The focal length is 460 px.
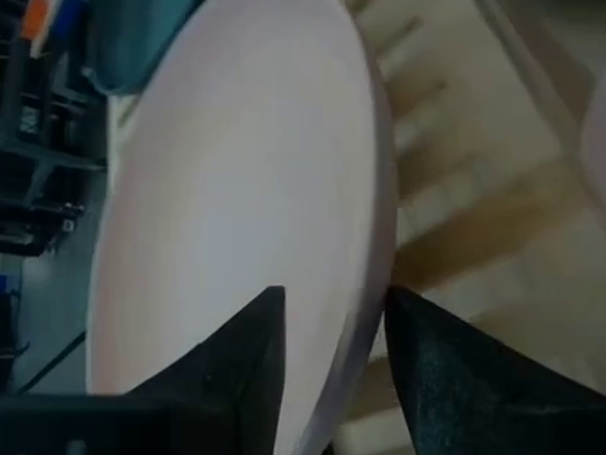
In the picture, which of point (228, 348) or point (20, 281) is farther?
point (20, 281)

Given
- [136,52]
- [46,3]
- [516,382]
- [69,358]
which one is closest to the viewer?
[516,382]

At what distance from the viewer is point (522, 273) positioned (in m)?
0.102

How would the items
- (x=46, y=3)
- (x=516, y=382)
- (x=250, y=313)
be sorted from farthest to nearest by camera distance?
(x=46, y=3)
(x=250, y=313)
(x=516, y=382)

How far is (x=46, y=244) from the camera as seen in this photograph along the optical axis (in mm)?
3655

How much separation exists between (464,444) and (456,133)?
79 mm

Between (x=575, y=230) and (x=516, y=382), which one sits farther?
(x=575, y=230)

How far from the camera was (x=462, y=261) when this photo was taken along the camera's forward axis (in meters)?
0.113

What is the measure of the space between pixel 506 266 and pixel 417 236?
2.6cm

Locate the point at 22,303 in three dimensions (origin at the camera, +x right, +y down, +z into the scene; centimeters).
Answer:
(-248.1, 66.8, 404.4)

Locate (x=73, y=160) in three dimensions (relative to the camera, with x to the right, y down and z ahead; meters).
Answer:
(-1.634, -0.477, 3.274)

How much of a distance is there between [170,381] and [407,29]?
0.406ft

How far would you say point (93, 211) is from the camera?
10.851ft

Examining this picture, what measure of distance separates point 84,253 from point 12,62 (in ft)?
4.494

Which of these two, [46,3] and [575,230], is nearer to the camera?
[575,230]

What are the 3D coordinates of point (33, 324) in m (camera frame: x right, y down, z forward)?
(-2.188, 0.787, 3.717)

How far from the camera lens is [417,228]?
125 millimetres

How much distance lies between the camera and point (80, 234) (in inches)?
133.78

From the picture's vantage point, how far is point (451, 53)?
0.127m

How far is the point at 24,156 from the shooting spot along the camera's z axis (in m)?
3.102

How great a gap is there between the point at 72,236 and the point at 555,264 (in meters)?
3.869

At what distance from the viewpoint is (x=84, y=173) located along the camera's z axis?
11.760 ft
